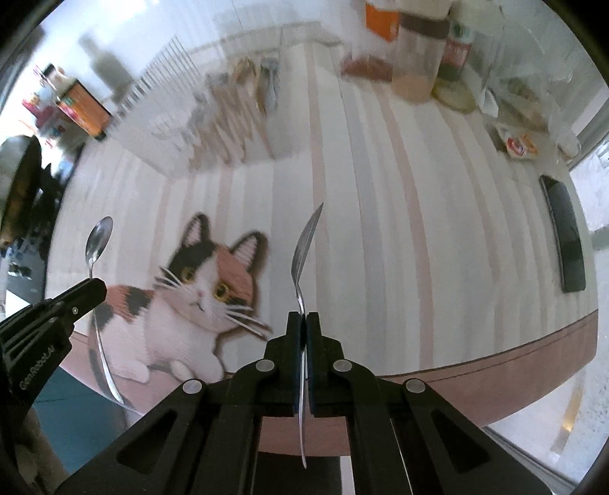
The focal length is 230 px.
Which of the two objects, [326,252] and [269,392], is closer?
[269,392]

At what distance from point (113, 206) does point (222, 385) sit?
1.055 ft

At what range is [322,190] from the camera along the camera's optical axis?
8.08 inches

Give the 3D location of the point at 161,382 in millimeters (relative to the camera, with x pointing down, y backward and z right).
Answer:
(126, -184, -146)

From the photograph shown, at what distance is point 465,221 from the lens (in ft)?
0.593

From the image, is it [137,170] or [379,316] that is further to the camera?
[137,170]

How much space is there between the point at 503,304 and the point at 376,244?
0.465 ft

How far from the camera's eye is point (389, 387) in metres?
0.067

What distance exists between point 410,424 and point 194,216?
237 mm

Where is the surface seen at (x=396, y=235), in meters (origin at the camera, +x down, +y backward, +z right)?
(-0.019, -0.188, 0.078)

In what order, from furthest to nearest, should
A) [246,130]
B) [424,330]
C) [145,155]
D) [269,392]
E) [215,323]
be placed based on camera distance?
[145,155], [246,130], [215,323], [424,330], [269,392]

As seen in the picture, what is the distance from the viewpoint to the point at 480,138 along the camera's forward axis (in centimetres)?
19.7

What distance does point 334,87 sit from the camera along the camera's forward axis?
0.235 m

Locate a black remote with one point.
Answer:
(565,244)

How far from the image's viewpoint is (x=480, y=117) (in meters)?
0.203

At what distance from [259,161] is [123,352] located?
26.4 cm

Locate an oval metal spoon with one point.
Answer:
(305, 244)

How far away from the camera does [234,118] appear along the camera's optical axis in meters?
0.242

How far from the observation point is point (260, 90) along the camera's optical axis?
247 millimetres
